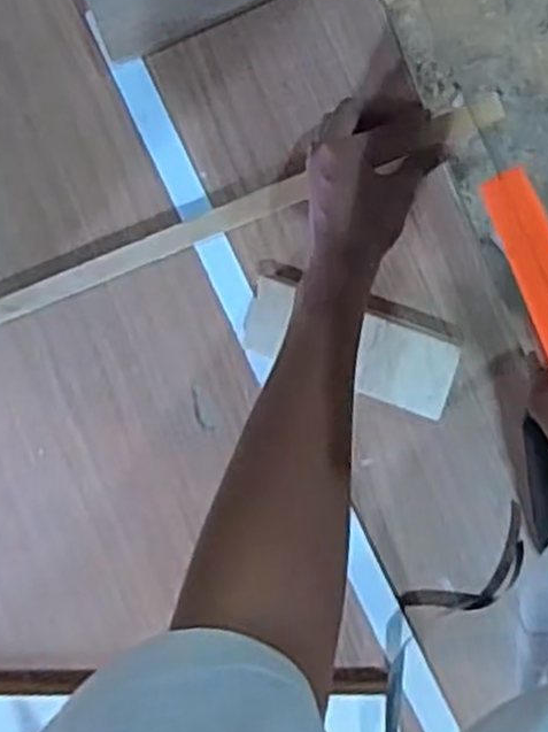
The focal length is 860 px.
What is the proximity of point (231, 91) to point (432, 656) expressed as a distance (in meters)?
0.463

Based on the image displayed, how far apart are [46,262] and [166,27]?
219 mm

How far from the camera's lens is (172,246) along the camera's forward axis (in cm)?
69.8

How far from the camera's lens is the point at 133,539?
0.770 m

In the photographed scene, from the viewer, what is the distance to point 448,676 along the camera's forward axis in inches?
27.86

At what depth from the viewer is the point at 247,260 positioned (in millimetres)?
686

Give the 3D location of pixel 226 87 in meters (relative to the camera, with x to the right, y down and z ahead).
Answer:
(-0.038, -0.216, 0.652)

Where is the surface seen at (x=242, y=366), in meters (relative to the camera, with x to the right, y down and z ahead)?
(-0.021, -0.004, 0.704)

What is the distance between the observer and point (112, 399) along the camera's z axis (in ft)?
2.455

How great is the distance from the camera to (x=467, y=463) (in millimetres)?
682

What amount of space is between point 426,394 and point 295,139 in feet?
0.716

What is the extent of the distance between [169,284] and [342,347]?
0.229 metres

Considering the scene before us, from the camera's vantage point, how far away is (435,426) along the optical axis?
2.237 feet

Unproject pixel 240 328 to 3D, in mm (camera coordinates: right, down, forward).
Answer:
(-24, -33, 698)

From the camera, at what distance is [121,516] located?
0.773m

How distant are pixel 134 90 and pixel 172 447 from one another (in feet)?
0.947

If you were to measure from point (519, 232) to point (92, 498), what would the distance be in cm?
52.1

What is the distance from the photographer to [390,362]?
2.123ft
